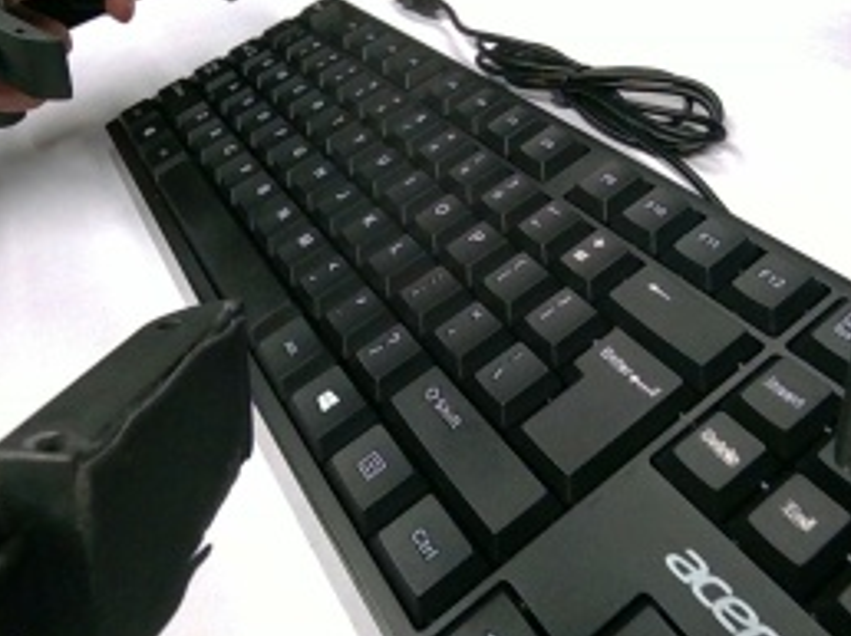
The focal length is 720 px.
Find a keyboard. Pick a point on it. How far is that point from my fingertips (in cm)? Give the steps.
Where the fingertips would meet: pixel (527, 322), depth ≈ 11.2 cm
Keyboard: pixel (552, 350), depth ≈ 17.1 cm
Ahead = object depth - fingertip depth = 17.1 - 11.2 = 5.9 cm
Right of the fingertips ≈ 1.1 cm
Down from the fingertips ≈ 1.0 cm
Total distance = √(ahead² + right² + down²) = √(5.9² + 1.1² + 1.0²) = 6.1 cm
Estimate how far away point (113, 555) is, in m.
0.062
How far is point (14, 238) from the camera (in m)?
0.306
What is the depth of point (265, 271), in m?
0.221
